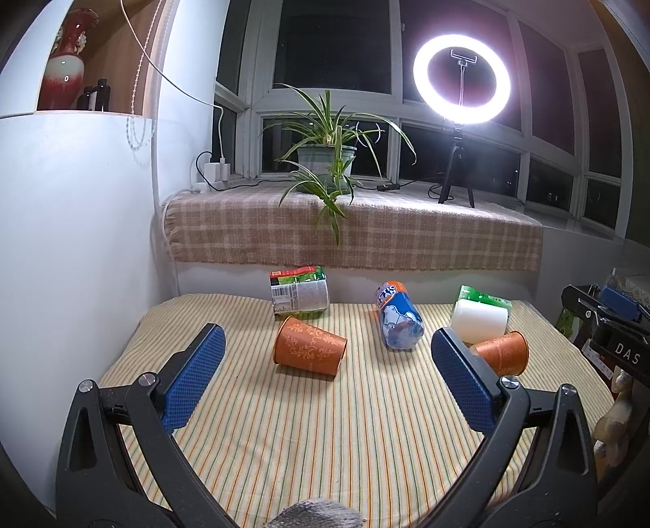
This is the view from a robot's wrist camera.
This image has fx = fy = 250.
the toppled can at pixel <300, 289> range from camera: 42 cm
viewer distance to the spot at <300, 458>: 20 cm
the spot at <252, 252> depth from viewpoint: 50 cm
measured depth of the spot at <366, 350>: 37 cm
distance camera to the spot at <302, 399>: 28 cm
